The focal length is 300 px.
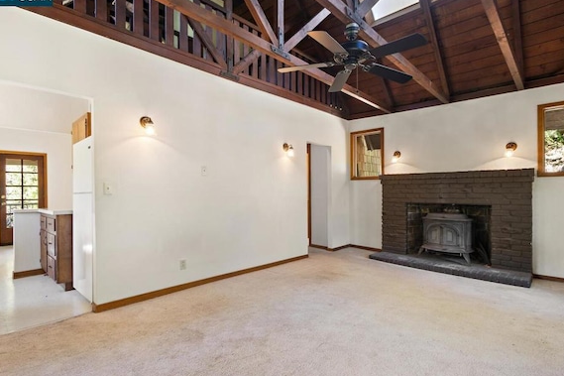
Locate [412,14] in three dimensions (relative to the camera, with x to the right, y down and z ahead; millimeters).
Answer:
(1951, -2576, 4465)

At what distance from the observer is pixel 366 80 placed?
575 centimetres

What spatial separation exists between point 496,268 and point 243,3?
19.7ft

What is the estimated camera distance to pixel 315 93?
568 cm

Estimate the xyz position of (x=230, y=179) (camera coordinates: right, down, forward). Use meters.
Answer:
(-0.72, -0.12, 4.18)

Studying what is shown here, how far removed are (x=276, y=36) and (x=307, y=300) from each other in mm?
3033

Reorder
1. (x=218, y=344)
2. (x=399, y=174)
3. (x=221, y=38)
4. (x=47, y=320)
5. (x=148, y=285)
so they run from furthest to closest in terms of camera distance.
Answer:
(x=399, y=174)
(x=221, y=38)
(x=148, y=285)
(x=47, y=320)
(x=218, y=344)

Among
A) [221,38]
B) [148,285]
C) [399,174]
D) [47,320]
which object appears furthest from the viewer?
[399,174]

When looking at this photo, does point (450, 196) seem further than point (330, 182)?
No

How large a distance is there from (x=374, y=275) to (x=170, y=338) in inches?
115

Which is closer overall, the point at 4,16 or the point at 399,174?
the point at 4,16

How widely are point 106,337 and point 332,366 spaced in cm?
188

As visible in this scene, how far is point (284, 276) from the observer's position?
167 inches

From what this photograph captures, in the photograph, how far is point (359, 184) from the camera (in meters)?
6.28

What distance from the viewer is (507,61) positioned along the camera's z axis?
3788 mm

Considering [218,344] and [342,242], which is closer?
[218,344]

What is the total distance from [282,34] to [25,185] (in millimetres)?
6949

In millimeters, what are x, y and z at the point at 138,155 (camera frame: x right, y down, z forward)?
(-1587, -357, 3306)

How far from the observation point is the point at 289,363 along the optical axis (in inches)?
82.3

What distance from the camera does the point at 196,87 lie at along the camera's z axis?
3799mm

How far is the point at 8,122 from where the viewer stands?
5.54 meters

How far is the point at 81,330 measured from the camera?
2.59 metres

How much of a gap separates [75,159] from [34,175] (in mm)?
4659
